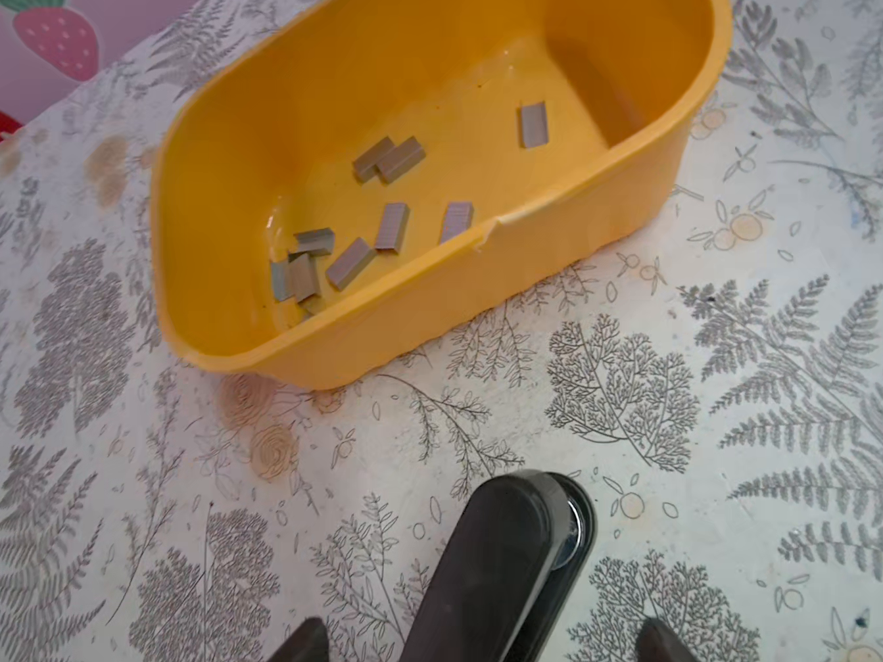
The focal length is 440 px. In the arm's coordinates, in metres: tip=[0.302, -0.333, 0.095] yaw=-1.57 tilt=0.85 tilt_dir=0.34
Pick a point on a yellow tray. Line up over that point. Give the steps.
Yellow tray: at (422, 54)
Going straight down, the gripper lands at: (518, 621)
Error right in the image: about -0.055 m
Error up in the image: about 0.259 m
Image right, in the arm's axes = (cos(yaw), sin(yaw)) = (cos(-1.57), sin(-1.57)) = (0.001, -1.000)
Image up, in the arm's axes = (-sin(yaw), cos(yaw)) = (1.000, 0.001)
Move = error right * image right + error up * image up = -0.055 * (0.001, -1.000) + 0.259 * (1.000, 0.001) = (0.259, 0.055) m
Target = tip + move = (0.302, -0.333) + (0.259, 0.055) = (0.561, -0.278) m
Length of the move = sqrt(0.259^2 + 0.055^2) = 0.265 m
Lined up to begin with (within 0.02 m)? 0.265 >= 0.02, so no
